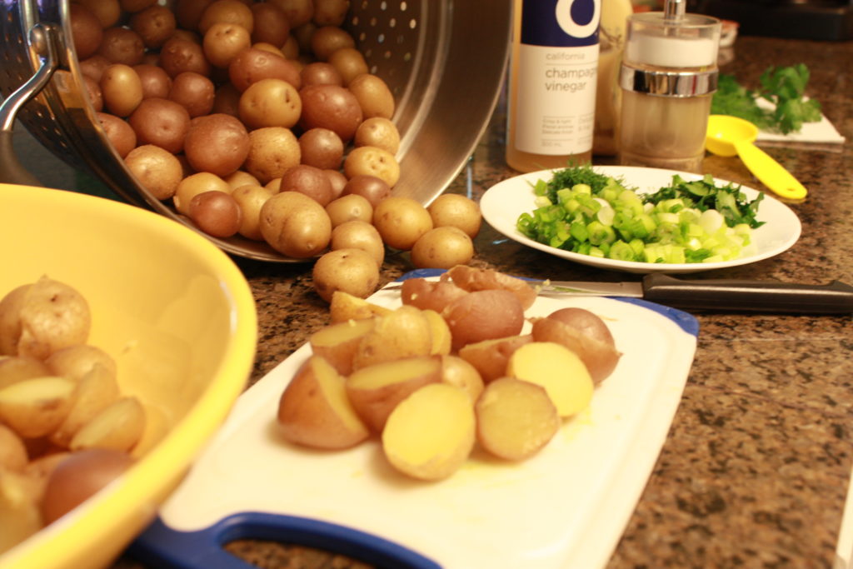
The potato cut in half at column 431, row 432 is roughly 45 millimeters across.
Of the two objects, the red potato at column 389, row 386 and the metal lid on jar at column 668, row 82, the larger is the metal lid on jar.
